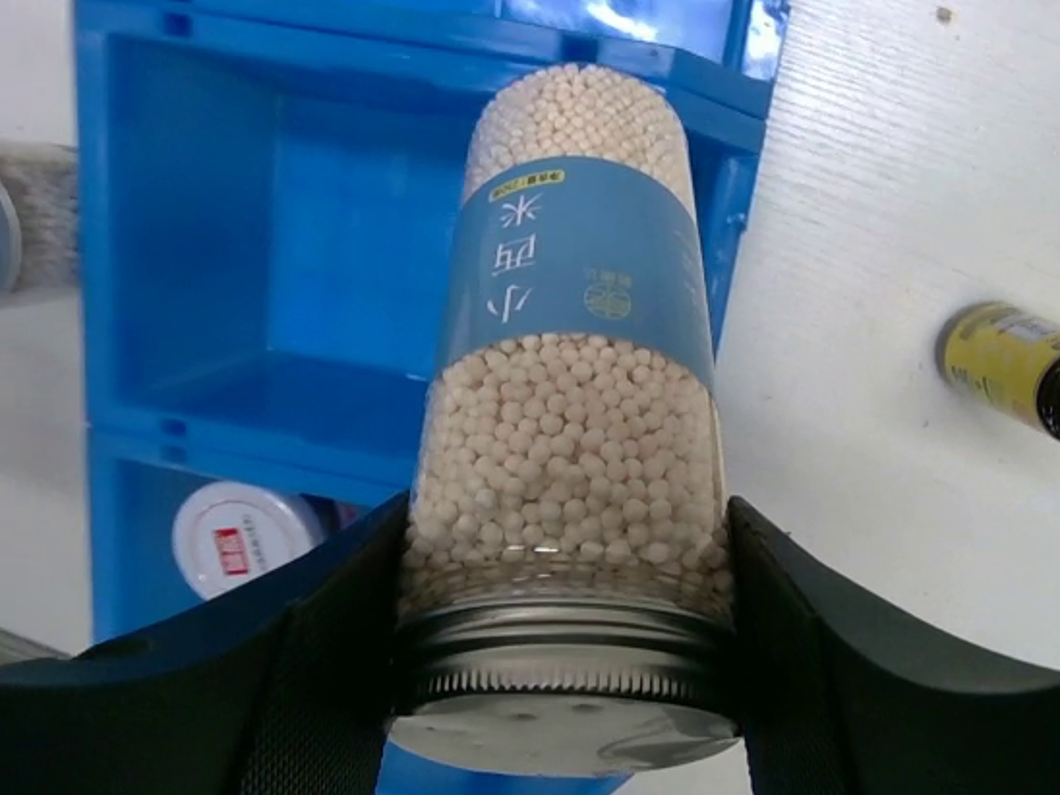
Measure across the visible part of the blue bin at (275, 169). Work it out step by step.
Physical span: about 14.8 cm
Opposite edges: (249, 455), (309, 32)
Span in pixels = sqrt((309 - 249)^2 + (455 - 32)^2) = 427 px
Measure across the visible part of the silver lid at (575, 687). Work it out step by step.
Physical span: about 4.6 cm
Opposite edges: (399, 687), (730, 687)
Span in pixels = 730 - 399 = 331 px
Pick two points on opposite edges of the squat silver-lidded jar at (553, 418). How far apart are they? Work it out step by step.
Physical span: about 5.0 cm
Opposite edges: (428, 411), (715, 429)
Span in pixels = sqrt((715 - 428)^2 + (429 - 411)^2) = 288 px
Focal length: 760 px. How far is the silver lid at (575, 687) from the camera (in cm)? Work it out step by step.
Distance = focal length * physical span / span in pixels = 760 * 4.6 / 331 = 10.6 cm
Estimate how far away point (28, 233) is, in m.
0.273
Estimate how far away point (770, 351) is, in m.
0.361
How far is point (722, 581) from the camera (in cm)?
11.4
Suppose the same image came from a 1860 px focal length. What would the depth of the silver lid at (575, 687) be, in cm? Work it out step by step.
Distance = focal length * physical span / span in pixels = 1860 * 4.6 / 331 = 25.8 cm
